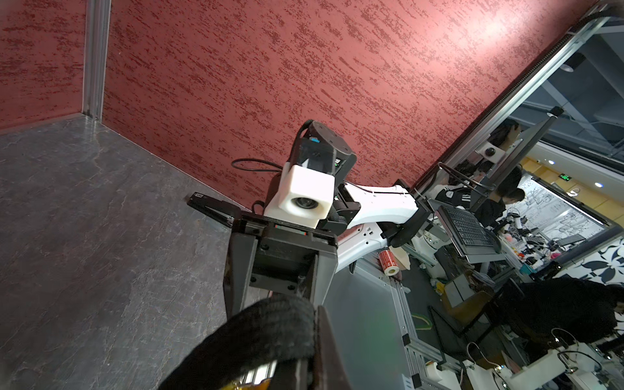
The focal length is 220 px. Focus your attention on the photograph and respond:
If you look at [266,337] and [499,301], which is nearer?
[266,337]

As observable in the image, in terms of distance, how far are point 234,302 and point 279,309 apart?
10.0 cm

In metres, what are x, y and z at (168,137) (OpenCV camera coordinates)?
(-0.476, -0.175, 0.737)

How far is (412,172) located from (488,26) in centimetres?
37.4

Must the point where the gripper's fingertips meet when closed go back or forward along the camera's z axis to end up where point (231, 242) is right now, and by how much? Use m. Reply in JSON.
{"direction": "forward", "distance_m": 0.084}

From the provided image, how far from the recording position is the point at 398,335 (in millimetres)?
757

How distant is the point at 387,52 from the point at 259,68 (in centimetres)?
34.5

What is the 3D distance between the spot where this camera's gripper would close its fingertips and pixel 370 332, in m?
0.729

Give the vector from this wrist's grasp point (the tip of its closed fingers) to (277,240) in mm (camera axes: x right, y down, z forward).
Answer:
(-28, -12, 93)

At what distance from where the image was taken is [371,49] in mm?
566

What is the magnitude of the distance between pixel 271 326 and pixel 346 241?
1.493ft

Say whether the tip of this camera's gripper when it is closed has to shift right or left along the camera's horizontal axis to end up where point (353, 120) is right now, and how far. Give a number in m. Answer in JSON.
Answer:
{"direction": "right", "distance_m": 0.131}

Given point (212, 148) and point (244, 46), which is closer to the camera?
point (244, 46)

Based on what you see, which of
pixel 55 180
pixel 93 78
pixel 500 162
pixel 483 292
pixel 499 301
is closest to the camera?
pixel 55 180

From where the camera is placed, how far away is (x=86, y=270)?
0.414m

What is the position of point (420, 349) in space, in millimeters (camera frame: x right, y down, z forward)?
(375, 498, 742)

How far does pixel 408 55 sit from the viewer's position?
0.564 metres

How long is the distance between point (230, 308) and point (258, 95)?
0.604 m

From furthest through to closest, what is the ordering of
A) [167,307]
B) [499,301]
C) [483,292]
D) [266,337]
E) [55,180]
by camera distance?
1. [483,292]
2. [499,301]
3. [55,180]
4. [167,307]
5. [266,337]

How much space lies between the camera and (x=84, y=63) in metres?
0.622

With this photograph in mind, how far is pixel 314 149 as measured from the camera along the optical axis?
0.156m

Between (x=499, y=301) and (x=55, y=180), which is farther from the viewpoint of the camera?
(x=499, y=301)

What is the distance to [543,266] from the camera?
219.6 cm

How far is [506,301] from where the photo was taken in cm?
197.9

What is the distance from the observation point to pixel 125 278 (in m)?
0.441

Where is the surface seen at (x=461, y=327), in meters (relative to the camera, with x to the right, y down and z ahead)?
(1.712, 1.414, 2.466)

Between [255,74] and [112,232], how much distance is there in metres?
0.505
